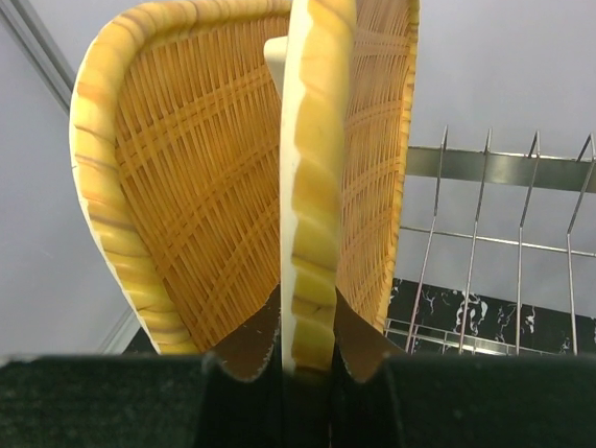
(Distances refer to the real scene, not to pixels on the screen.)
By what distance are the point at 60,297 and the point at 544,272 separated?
710 millimetres

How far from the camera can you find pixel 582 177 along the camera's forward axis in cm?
27.1

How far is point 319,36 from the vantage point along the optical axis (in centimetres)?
7.6

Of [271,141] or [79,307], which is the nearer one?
[271,141]

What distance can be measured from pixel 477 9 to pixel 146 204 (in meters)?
0.331

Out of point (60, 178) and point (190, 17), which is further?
point (60, 178)

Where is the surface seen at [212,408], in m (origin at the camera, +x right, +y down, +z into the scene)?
(-0.009, 0.019, 0.042)

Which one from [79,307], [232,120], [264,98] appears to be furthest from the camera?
[79,307]

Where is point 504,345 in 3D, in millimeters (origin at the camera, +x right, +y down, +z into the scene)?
(287, 168, 550)

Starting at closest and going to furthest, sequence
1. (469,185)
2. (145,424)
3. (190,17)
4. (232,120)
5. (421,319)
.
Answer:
1. (145,424)
2. (190,17)
3. (232,120)
4. (469,185)
5. (421,319)

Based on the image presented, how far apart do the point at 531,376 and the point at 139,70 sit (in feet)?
0.420

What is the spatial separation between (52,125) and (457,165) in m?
0.559

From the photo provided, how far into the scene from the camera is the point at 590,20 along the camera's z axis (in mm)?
308

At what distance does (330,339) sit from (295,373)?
11 millimetres

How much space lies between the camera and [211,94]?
165 mm

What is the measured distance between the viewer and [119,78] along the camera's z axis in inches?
4.55

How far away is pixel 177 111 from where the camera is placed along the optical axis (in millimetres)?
146

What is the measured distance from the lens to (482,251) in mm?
544

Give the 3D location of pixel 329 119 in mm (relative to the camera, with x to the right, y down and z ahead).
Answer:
(6, -19, 77)

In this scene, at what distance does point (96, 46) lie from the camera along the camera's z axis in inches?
4.49

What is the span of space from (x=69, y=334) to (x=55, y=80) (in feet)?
1.282

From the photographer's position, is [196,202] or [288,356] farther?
[196,202]

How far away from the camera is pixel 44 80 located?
0.568 m
